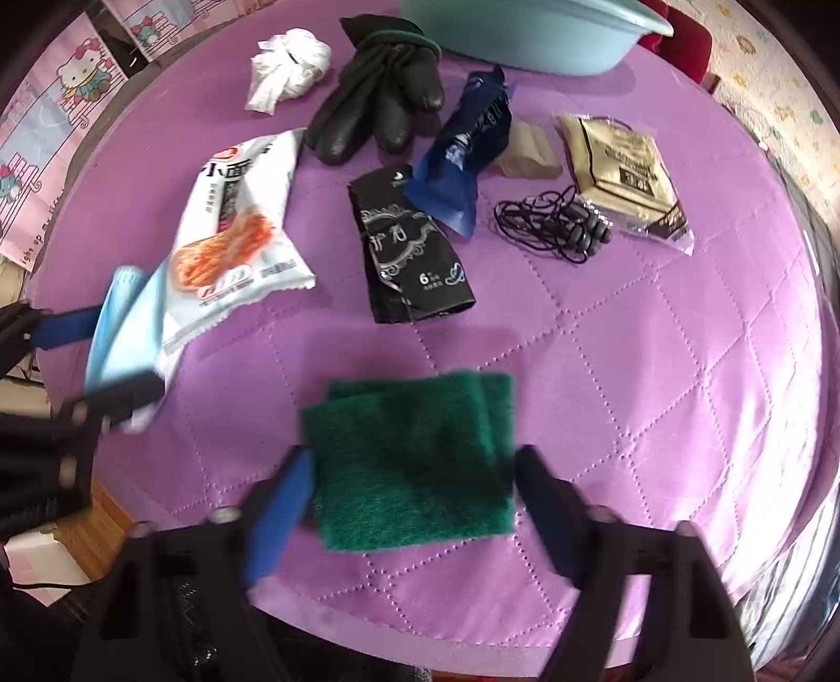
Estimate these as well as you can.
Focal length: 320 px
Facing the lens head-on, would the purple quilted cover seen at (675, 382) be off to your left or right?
left
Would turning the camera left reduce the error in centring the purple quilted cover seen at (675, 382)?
no
